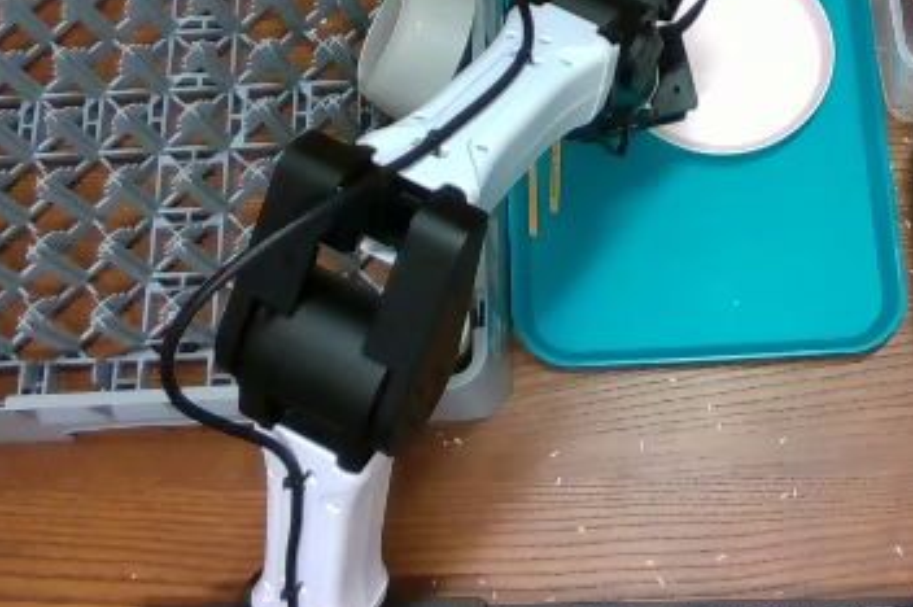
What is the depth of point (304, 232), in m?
0.505
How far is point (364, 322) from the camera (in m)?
0.521
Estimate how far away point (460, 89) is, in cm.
57.6
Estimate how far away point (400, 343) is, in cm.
49.9
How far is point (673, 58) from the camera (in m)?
0.846
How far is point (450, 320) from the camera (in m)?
0.514
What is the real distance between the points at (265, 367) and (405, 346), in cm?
6.9
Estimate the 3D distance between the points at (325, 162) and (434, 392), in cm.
12.0
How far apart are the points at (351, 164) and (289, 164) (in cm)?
2.6
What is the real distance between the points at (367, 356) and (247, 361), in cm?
5.9
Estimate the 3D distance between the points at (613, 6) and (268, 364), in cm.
27.4
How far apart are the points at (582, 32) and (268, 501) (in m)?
0.290
